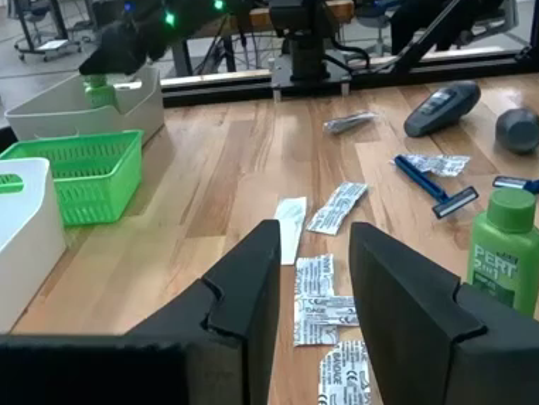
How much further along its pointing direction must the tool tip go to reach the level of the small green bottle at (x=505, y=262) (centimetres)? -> 11.6
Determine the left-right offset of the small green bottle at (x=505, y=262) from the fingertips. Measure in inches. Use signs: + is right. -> 4.4
